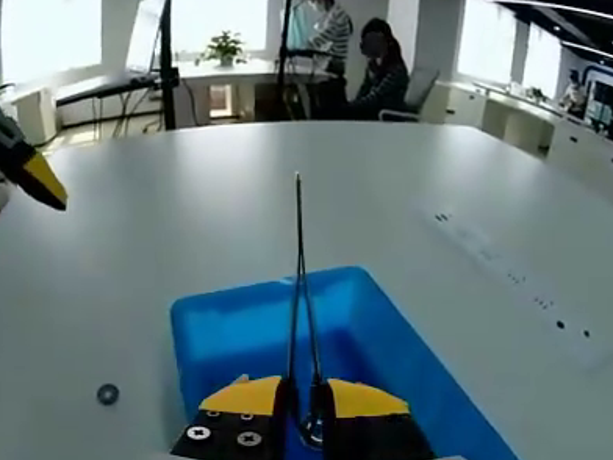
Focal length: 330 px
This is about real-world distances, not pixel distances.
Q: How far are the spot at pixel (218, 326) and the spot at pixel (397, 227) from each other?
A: The distance is about 9.5 in.
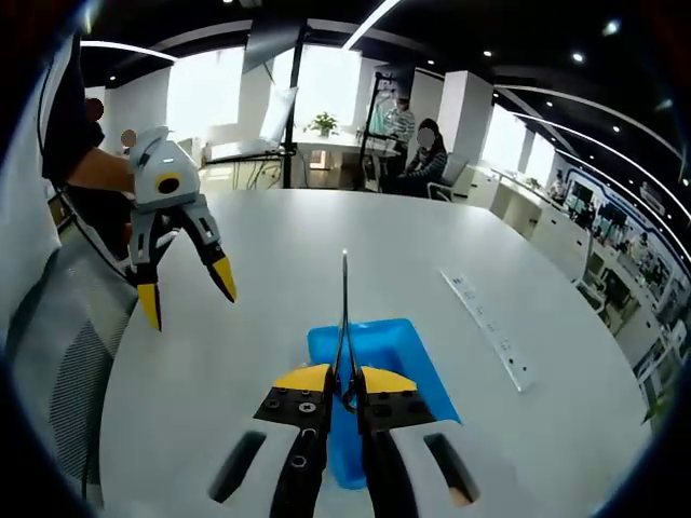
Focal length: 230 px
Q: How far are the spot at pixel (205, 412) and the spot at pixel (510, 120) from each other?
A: The distance is about 237.5 in.
